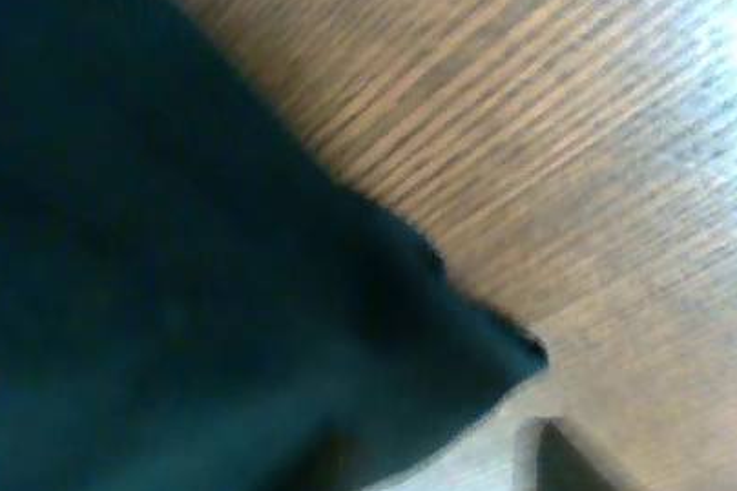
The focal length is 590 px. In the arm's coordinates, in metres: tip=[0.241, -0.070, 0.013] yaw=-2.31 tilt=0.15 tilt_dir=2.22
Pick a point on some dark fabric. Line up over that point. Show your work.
Dark fabric: at (152, 309)
Spot straight below the gripper: (444, 347)
Gap right in the picture ≈ -0.053 m
Gap up in the picture ≈ 0.010 m
Picture right, in the arm's axes = (cos(yaw), sin(yaw)) = (cos(-2.31), sin(-2.31)) = (-0.674, -0.739)
Picture up, in the arm's axes = (-sin(yaw), cos(yaw)) = (0.739, -0.674)
Move = gap right · picture right + gap up · picture up = -0.053 · (-0.674, -0.739) + 0.010 · (0.739, -0.674) = (0.043, 0.032) m
Target = tip + move = (0.241, -0.070) + (0.043, 0.032) = (0.284, -0.038) m
Length of the move = √(0.043² + 0.032²) = 0.054 m
Lined up before the move (within 0.02 m)? 0.054 ≥ 0.02, so no
